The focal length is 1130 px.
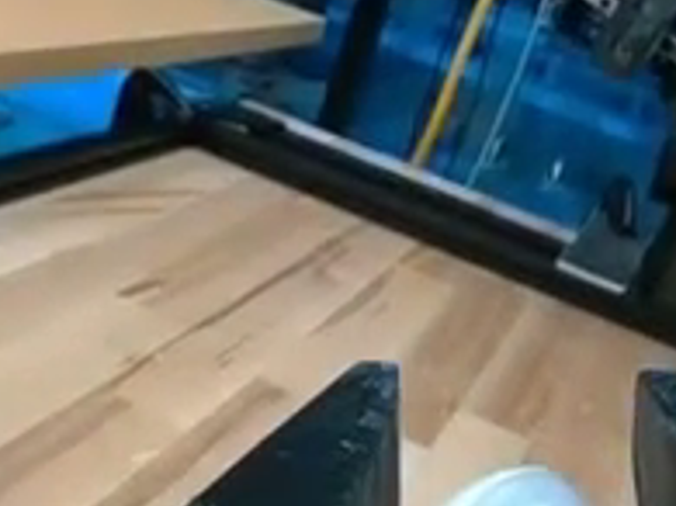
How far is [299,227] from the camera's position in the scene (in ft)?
2.475

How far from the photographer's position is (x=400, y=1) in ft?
8.099

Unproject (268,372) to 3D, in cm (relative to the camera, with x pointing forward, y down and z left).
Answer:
(54.7, 5.7, 3.3)

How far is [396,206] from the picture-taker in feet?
2.669

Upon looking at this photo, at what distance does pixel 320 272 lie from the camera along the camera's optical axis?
0.684m

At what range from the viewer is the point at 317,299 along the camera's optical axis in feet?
2.123

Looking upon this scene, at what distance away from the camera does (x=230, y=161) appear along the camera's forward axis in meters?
0.841

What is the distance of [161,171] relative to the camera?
0.771m

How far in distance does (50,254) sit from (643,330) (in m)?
0.392

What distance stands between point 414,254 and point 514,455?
25.2 cm

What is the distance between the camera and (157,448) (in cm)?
45.9

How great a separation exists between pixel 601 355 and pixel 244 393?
0.271 m

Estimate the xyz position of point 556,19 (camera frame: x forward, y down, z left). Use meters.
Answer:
(0.621, -0.131, -0.123)

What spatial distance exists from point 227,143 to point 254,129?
42mm

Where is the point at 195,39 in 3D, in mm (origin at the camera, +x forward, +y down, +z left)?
(972, -184, 122)

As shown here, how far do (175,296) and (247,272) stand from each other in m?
0.068

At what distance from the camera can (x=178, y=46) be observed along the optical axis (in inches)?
37.23
